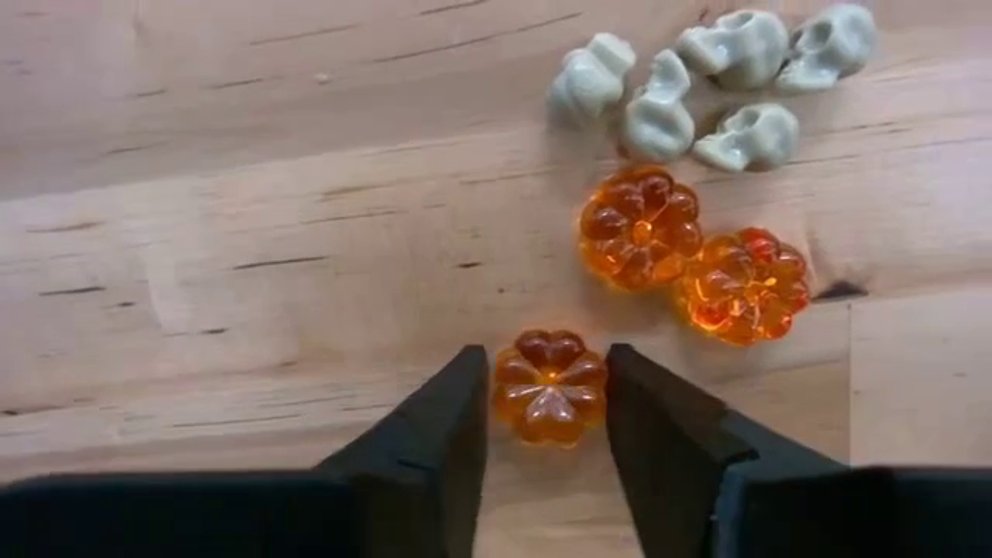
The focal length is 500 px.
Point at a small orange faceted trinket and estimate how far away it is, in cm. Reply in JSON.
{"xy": [549, 374], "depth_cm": 10.0}
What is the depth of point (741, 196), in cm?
9.7
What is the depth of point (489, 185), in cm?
9.8
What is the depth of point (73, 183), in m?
0.100
